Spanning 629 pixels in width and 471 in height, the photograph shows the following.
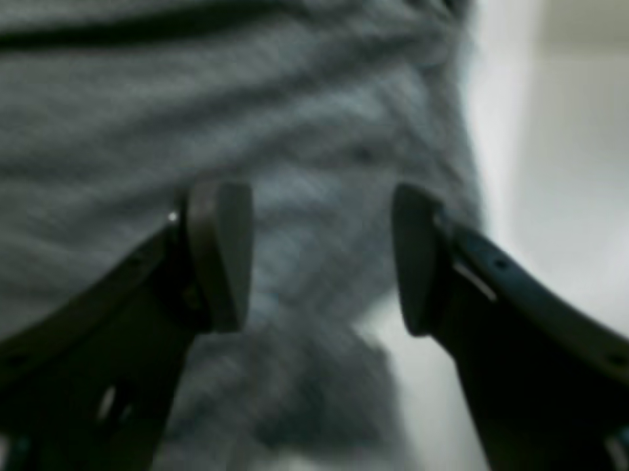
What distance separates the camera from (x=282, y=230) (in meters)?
0.17

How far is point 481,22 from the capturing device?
0.23m

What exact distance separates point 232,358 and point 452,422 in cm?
10.6

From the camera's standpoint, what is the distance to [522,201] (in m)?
0.20

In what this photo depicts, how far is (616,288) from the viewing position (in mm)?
193

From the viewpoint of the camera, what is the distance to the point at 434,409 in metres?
0.17

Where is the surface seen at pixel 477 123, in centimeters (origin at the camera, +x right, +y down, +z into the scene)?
(9.7, -6.7, 21.2)

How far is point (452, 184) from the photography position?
19.8 centimetres

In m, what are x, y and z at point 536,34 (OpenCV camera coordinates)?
(0.150, -0.137, 0.239)

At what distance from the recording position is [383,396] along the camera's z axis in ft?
0.54

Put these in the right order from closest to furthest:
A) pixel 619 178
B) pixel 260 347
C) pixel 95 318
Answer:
pixel 95 318, pixel 260 347, pixel 619 178

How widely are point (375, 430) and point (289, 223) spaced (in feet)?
0.33

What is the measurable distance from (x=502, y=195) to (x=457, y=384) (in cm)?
10.6

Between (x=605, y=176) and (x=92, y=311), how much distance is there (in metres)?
0.27

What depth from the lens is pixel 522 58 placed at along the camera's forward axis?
23.1cm

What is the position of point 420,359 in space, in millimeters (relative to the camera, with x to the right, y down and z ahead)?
(51, 60, 171)

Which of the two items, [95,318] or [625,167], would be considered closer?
[95,318]

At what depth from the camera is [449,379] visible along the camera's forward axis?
170 millimetres

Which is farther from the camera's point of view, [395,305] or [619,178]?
[619,178]

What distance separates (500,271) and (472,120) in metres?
0.17

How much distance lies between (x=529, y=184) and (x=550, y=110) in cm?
5.8

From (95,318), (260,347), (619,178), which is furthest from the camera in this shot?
(619,178)
